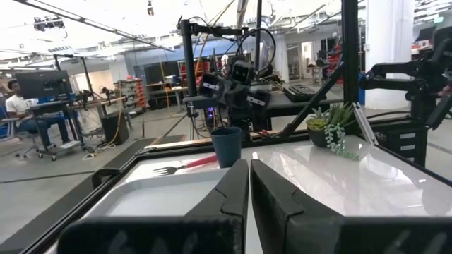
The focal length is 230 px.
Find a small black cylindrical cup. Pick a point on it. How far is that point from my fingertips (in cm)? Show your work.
Where the fingertips would meet: at (249, 169), depth ≈ 11.0 cm
Small black cylindrical cup: at (227, 137), depth ≈ 53.4 cm
Forward = object depth - fingertip depth = 53.4 - 11.0 = 42.4 cm
Right of the fingertips ≈ -1.2 cm
Down from the fingertips ≈ 0.0 cm
Straight-line distance = sqrt(forward^2 + right^2 + down^2) = sqrt(42.4^2 + (-1.2)^2 + 0.0^2) = 42.4 cm
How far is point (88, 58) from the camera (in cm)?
438.1
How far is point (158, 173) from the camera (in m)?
0.574
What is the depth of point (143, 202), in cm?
42.4
